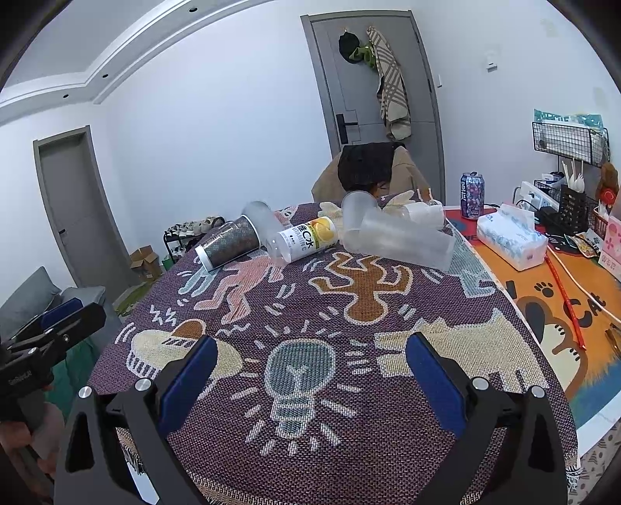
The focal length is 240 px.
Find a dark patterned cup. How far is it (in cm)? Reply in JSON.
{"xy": [229, 247], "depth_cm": 49.4}
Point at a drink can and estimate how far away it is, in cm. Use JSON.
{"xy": [472, 190], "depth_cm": 45.2}
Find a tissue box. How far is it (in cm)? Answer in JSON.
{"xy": [512, 241], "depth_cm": 29.7}
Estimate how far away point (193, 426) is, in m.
0.190
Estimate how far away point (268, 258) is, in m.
0.497
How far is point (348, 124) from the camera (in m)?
1.549
